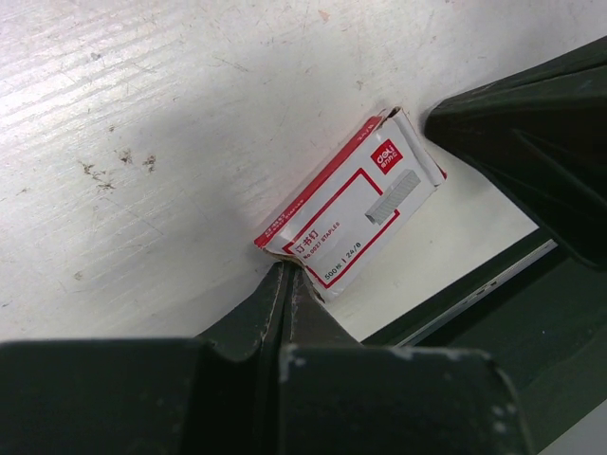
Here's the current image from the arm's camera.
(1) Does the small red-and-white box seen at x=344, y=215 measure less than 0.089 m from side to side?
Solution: Yep.
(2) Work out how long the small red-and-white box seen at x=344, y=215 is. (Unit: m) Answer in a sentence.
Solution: In the real world, the longest dimension of the small red-and-white box seen at x=344, y=215 is about 0.065 m.
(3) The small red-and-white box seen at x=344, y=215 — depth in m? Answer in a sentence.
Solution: The small red-and-white box seen at x=344, y=215 is at a depth of 0.140 m.
